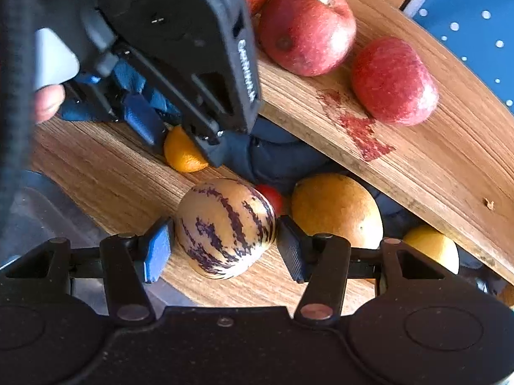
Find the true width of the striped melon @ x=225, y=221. approximately 1.6 inches
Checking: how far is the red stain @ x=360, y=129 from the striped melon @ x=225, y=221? approximately 5.0 inches
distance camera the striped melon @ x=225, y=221 approximately 4.9 inches
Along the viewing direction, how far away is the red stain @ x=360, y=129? approximately 7.9 inches
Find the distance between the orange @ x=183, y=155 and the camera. approximately 7.7 inches
